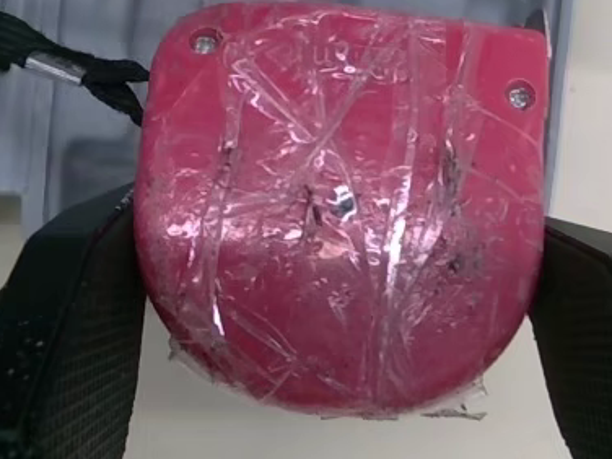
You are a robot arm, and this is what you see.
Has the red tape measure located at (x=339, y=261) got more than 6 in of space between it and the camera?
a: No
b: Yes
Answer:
a: No
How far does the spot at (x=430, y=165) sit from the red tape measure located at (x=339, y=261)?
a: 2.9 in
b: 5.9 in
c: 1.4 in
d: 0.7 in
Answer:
d: 0.7 in
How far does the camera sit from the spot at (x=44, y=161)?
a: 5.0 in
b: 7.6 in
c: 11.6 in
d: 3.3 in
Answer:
a: 5.0 in
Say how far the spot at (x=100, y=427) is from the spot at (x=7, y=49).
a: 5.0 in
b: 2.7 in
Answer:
b: 2.7 in
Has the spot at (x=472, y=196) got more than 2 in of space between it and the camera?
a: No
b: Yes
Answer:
b: Yes
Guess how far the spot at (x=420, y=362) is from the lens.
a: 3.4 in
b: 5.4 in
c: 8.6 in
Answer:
a: 3.4 in
